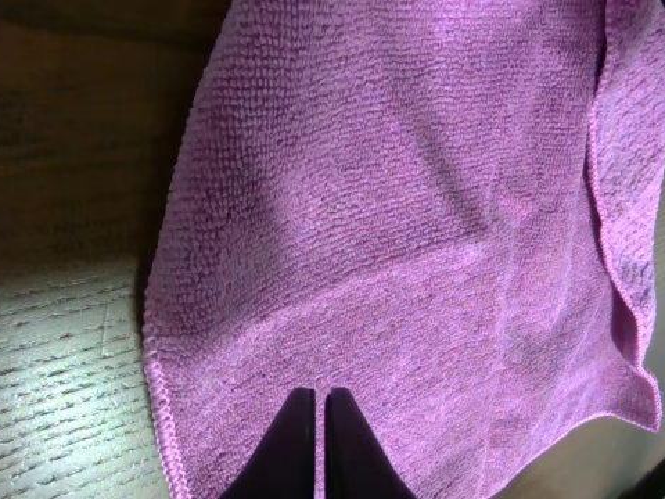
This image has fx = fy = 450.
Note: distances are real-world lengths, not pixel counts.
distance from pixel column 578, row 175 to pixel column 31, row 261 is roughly 0.197 m
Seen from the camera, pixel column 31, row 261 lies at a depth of 0.089 m.
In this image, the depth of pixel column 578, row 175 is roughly 0.192 m.
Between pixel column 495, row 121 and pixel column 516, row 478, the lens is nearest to pixel column 495, row 121.
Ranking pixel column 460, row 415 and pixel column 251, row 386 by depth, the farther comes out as pixel column 460, row 415.
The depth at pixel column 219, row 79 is 0.096 m.
